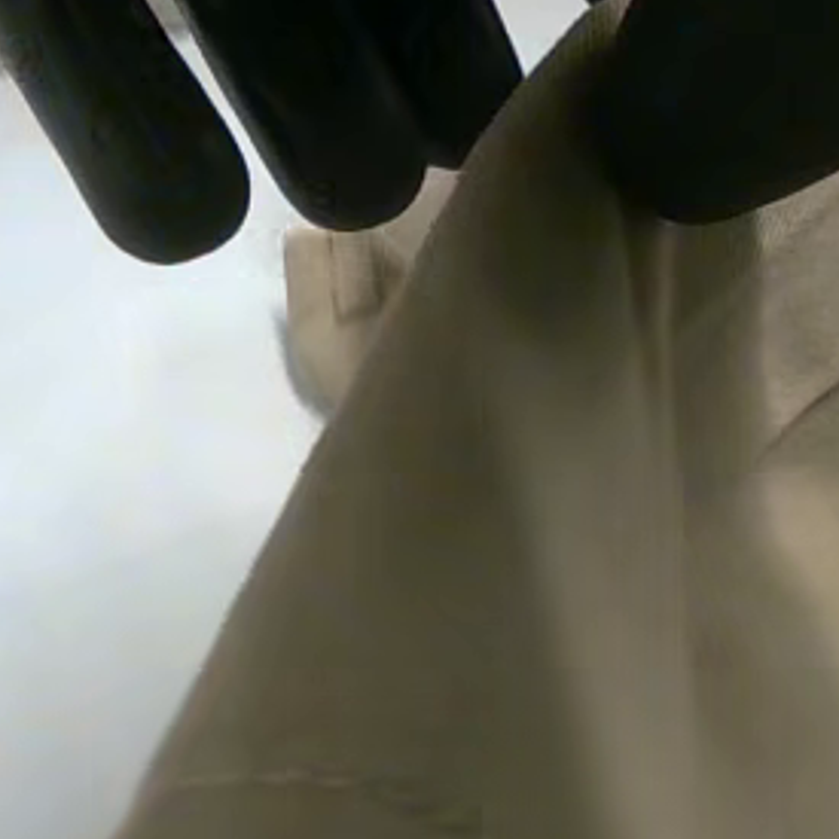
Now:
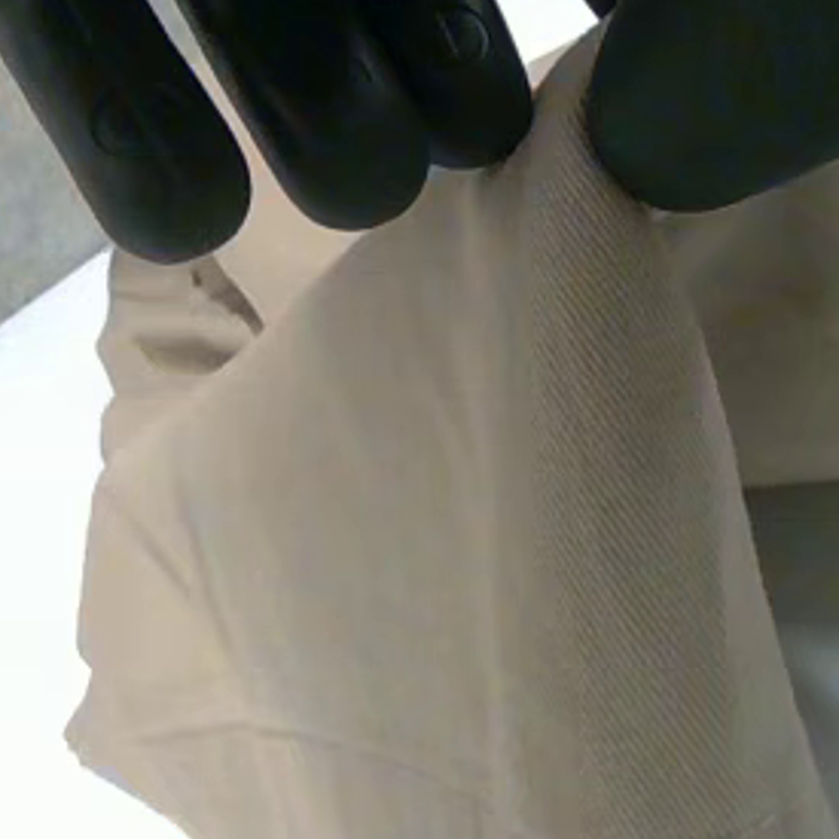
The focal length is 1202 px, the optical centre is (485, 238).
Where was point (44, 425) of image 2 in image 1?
out of view
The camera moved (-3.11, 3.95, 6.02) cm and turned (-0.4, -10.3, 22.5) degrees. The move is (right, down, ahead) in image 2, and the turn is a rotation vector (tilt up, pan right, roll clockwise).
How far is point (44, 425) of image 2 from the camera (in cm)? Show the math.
In image 1: out of view, so can't triangulate
Depth ≈ 54.0 cm
